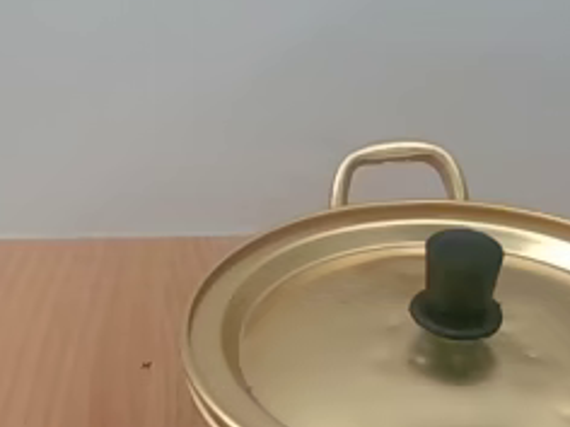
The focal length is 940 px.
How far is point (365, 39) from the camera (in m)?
0.449
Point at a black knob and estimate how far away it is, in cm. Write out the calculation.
Pixel: (455, 307)
Edges: (455, 339), (459, 230)
Apparent size = sqrt((459 - 455)**2 + (339 - 230)**2) = 109 px
Physical size ~ 3.2 cm
Depth = focal length * physical size / apparent size = 940 * 3.2 / 109 = 27.6 cm
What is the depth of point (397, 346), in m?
0.279
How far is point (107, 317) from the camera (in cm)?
43.4
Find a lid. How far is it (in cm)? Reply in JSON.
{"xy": [416, 355], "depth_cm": 27.3}
